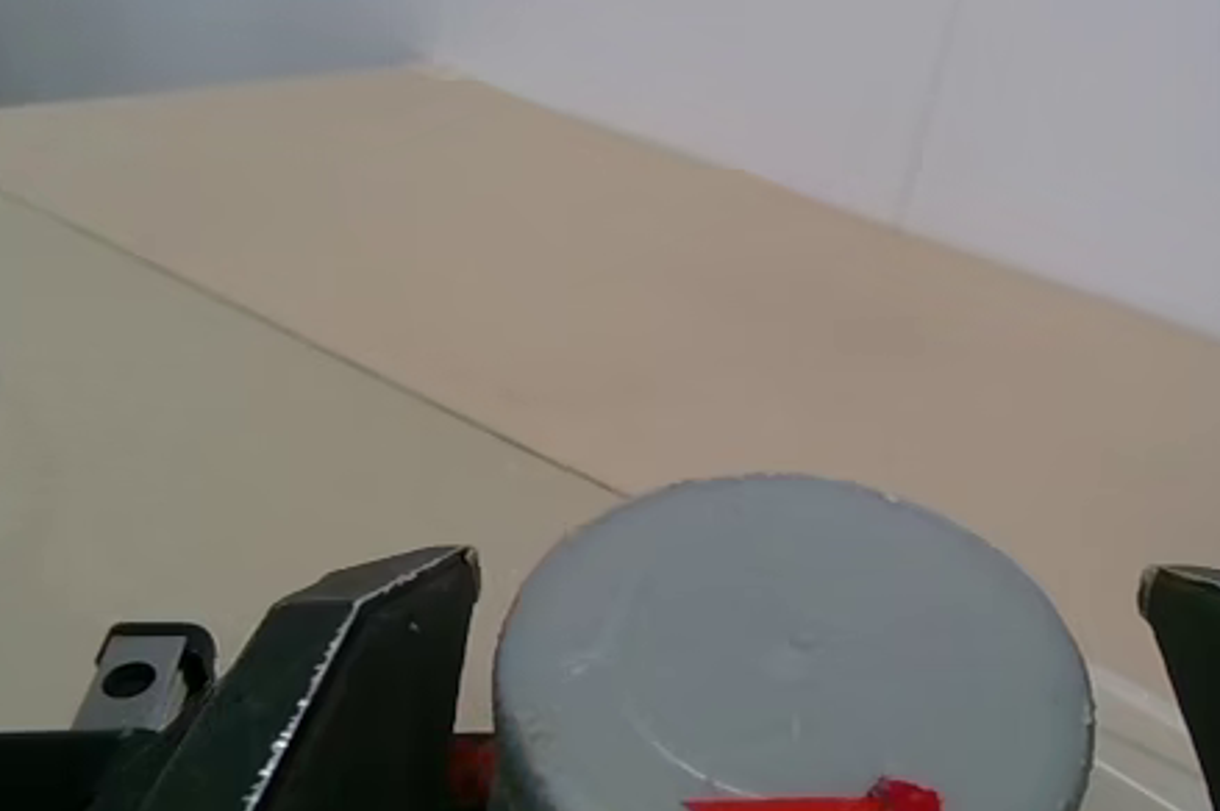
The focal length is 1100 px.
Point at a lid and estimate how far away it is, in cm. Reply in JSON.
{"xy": [785, 679], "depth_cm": 7.4}
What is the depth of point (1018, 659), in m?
0.082
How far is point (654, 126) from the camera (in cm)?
76.3
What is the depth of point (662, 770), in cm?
6.8
